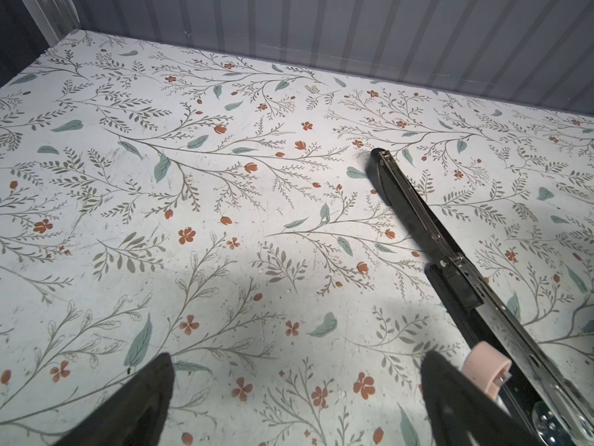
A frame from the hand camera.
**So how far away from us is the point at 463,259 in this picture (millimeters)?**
233 millimeters.

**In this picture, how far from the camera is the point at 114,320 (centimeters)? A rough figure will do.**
20 centimeters.

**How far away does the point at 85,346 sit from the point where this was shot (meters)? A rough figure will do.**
0.19 meters.

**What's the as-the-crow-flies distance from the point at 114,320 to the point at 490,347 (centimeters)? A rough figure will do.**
27 centimeters.

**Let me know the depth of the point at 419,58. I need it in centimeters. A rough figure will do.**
45 centimeters.

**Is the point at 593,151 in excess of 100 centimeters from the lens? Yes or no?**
No.

